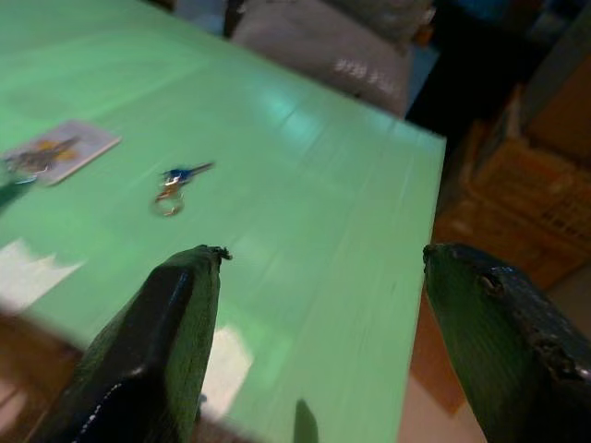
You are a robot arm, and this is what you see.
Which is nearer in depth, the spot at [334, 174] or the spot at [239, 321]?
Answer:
spot at [239, 321]
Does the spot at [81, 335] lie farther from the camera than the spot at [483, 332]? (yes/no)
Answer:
yes
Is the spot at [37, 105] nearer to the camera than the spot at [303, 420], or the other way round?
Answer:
spot at [303, 420]
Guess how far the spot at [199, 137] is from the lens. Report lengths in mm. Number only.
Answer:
377
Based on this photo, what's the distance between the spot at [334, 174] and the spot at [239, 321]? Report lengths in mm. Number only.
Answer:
204
